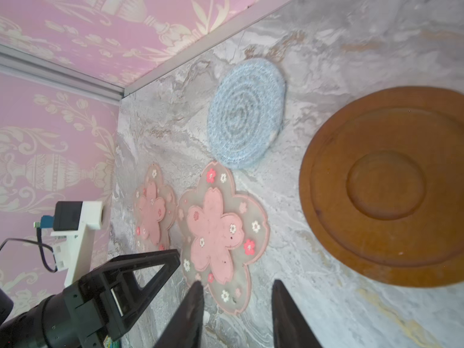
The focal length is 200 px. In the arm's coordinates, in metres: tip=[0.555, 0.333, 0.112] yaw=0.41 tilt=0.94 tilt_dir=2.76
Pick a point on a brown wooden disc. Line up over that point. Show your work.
Brown wooden disc: at (412, 169)
Where the gripper would land: (313, 257)
Offset right in the image: about 0.065 m
Offset up in the image: about 0.057 m
Image right, in the arm's axes = (cos(yaw), sin(yaw)) = (cos(0.41), sin(0.41)) = (0.917, 0.399)
Image up, in the arm's axes = (-sin(yaw), cos(yaw)) = (-0.399, 0.917)
Move = offset right * image right + offset up * image up = 0.065 * (0.917, 0.399) + 0.057 * (-0.399, 0.917) = (0.037, 0.078) m
New position = tip + move = (0.555, 0.333) + (0.037, 0.078) = (0.592, 0.411) m
Length of the move = sqrt(0.037^2 + 0.078^2) = 0.086 m
Lined up to begin with (within 0.02 m)? 0.086 >= 0.02, so no
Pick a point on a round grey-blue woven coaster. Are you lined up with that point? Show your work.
Round grey-blue woven coaster: at (247, 107)
Where the gripper would land: (313, 257)
Offset right in the image: about -0.055 m
Offset up in the image: about 0.131 m
Image right, in the arm's axes = (cos(yaw), sin(yaw)) = (cos(0.41), sin(0.41)) = (0.917, 0.399)
Image up, in the arm's axes = (-sin(yaw), cos(yaw)) = (-0.399, 0.917)
Move = offset right * image right + offset up * image up = -0.055 * (0.917, 0.399) + 0.131 * (-0.399, 0.917) = (-0.103, 0.098) m
New position = tip + move = (0.555, 0.333) + (-0.103, 0.098) = (0.452, 0.431) m
Length of the move = sqrt((-0.103)^2 + 0.098^2) = 0.142 m
Lined up (within 0.02 m)? 0.142 >= 0.02, so no
